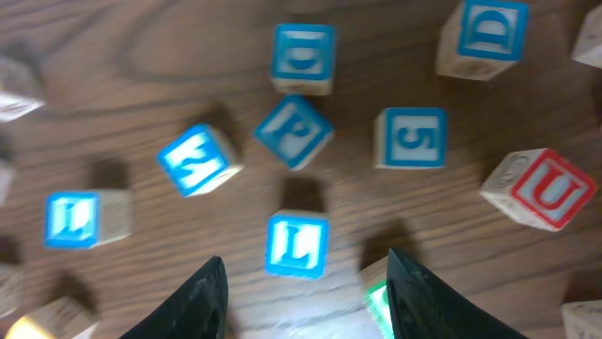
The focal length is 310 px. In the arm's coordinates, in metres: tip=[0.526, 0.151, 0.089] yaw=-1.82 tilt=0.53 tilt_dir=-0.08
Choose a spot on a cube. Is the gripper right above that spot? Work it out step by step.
Cube: pixel (538, 188)
Going straight down, the gripper lands at: (310, 246)
Offset right in the image ≈ 0.111 m
Offset up in the image ≈ 0.029 m
Image right, in the arm's axes = (cos(yaw), sin(yaw)) = (cos(-1.82), sin(-1.82)) = (-0.247, -0.969)
Image up, in the arm's axes = (-sin(yaw), cos(yaw)) = (0.969, -0.247)
Move = offset right · image right + offset up · image up = 0.111 · (-0.247, -0.969) + 0.029 · (0.969, -0.247) = (0.001, -0.115) m
Target = tip + move = (0.526, 0.151) + (0.001, -0.115) = (0.527, 0.036) m
Distance to move = √(0.001² + (-0.115)²) = 0.115 m
Lined up (within 0.02 m)? 0.115 ≥ 0.02, so no
